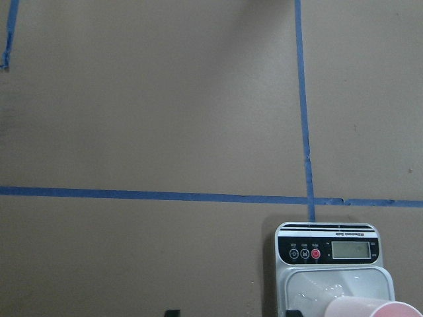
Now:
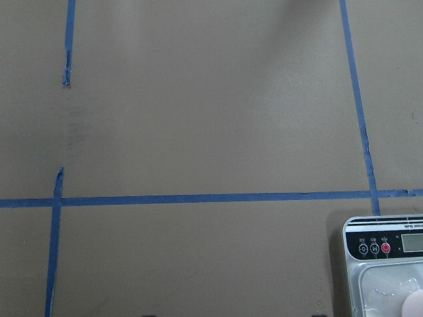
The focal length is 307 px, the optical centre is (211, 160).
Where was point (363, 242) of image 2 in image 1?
[294, 246]
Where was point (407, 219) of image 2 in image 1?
[338, 227]
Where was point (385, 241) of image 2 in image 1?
[316, 247]
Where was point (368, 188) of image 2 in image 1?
[305, 195]
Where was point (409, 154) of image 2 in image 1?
[348, 164]
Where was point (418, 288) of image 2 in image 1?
[342, 295]
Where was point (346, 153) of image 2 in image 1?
[287, 159]
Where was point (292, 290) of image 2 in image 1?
[222, 291]
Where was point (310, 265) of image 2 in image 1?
[243, 267]
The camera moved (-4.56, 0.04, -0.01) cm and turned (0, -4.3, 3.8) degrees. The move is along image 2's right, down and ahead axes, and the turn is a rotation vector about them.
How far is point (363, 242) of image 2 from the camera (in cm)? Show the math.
Same point in image 1: (294, 246)
Lens distortion: small
With the camera's turn undone = (294, 246) rotated by (0, 4.3, -3.8) degrees = (325, 241)
Parallax in x = 325 - 363 = -38 px
Pixels from centre = 325 - 211 = 114 px
Depth = (focal length * move right - pixels from centre * move ahead) / parallax = (307 * (-4.56) - 114 * (-0.01)) / (-38) = (-1399.92 - (-1.14)) / (-38) = -1398.78 / (-38) = 36.8 cm
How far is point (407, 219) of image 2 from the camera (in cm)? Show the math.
Same point in image 1: (338, 227)
Lens distortion: small
With the camera's turn undone = (338, 227) rotated by (0, 4.3, -3.8) degrees = (370, 220)
Parallax in x = 370 - 407 = -37 px
Pixels from centre = 370 - 211 = 159 px
Depth = (focal length * move right - pixels from centre * move ahead) / parallax = (307 * (-4.56) - 159 * (-0.01)) / (-37) = (-1399.92 - (-1.59)) / (-37) = -1398.33 / (-37) = 37.8 cm
